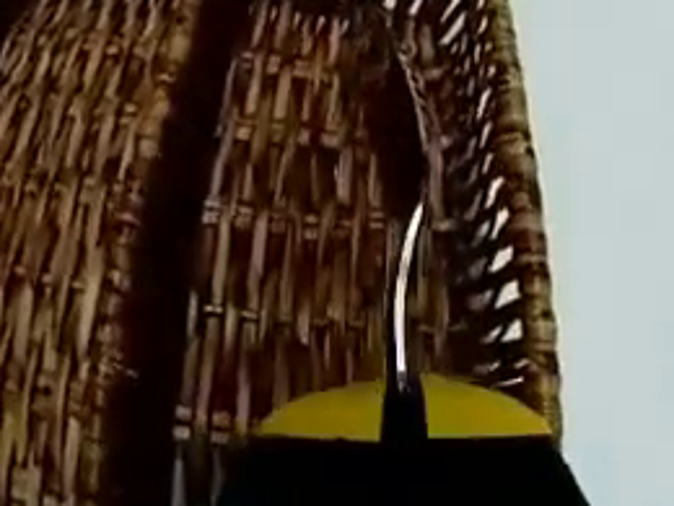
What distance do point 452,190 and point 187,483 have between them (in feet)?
0.359

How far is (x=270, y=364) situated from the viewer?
0.137 m

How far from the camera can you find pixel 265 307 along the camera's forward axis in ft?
0.464

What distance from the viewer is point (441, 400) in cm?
10.0

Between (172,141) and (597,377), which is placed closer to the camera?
(172,141)

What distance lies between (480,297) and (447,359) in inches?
0.75

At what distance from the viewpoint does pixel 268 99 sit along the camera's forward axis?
0.163 m

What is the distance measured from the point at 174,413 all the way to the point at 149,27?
122 mm

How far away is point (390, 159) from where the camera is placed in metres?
0.161

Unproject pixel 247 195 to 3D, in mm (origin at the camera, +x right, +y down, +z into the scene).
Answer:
(-25, -15, 151)

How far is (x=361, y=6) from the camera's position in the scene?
17.6cm

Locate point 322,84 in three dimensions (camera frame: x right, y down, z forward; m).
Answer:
(-0.005, -0.053, 0.168)

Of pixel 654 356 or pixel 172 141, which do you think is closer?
pixel 172 141

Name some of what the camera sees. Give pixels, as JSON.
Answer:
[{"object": "spoon", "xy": [403, 271]}]

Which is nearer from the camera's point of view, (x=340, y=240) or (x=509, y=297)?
(x=509, y=297)

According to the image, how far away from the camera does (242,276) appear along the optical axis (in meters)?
0.143

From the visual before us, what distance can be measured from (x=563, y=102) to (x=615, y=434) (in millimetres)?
123

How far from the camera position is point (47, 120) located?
0.149 m
